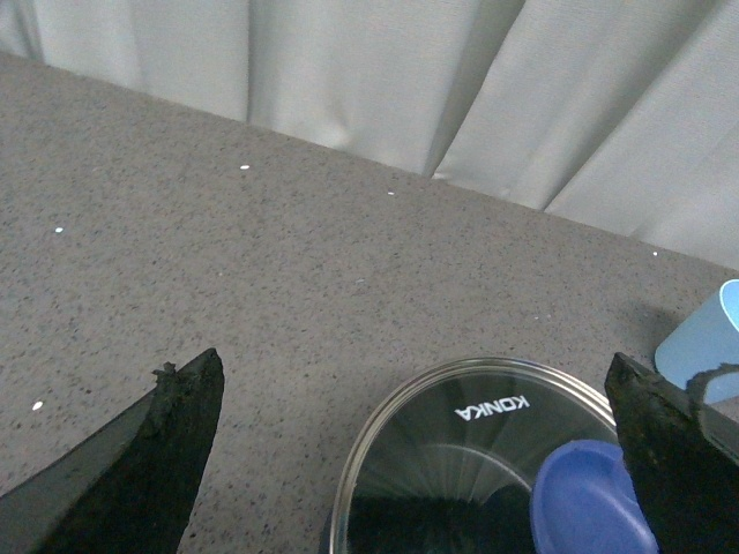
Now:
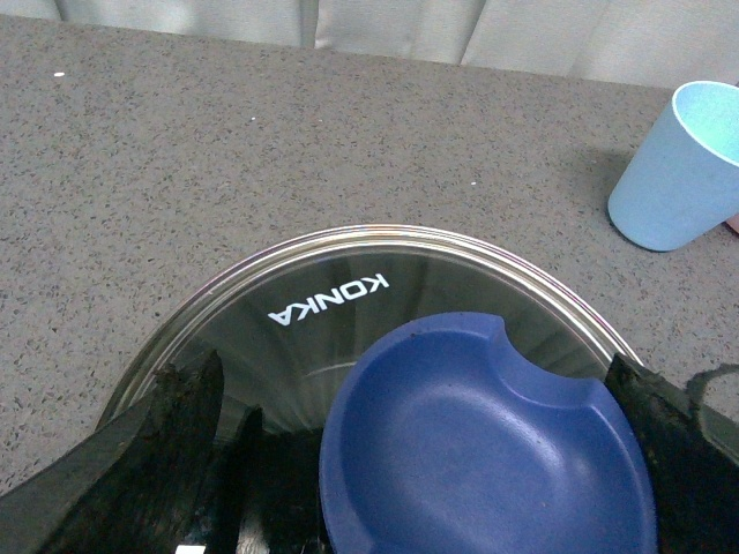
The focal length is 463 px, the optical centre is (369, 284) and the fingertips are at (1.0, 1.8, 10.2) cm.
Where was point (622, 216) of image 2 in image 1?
[666, 367]
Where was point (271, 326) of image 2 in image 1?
[457, 418]
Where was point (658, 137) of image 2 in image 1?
[706, 318]
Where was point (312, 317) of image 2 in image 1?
[483, 418]
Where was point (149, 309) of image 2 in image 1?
[301, 370]
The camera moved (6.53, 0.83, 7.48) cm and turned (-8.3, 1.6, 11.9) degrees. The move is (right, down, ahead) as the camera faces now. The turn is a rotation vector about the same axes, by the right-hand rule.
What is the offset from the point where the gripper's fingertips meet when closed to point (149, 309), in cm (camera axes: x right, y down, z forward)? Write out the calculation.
Same point in image 1: (301, 370)
Lens distortion: small
Corrected for the turn = (301, 370) rotated by (8.3, -1.6, -11.9) degrees = (301, 316)
Parallax in x = 301 − 149 = 152 px
Pixels from centre = 301 − 369 = -68 px
Depth = (focal length × move right − pixels from centre × move ahead) ÷ parallax = (463 × 6.53 − (-68) × 7.48) ÷ 152 = (3023.39 − (-508.64)) ÷ 152 = 3532.03 ÷ 152 = 23.2 cm
Right of the camera = (x − centre x) × depth ÷ focal length = (149 − 369) × 23.2 ÷ 463 = -11.0 cm
Down from the camera = (y − centre y) × depth ÷ focal length = (309 − 284) × 23.2 ÷ 463 = 1.3 cm
Offset = (right, down, depth) − fingertips = (-11.0, 1.3, 23.2) − (1.0, 1.8, 10.2) = (-12.0, -0.5, 13.0) cm
If I closed now, would that point be between the fingertips? no
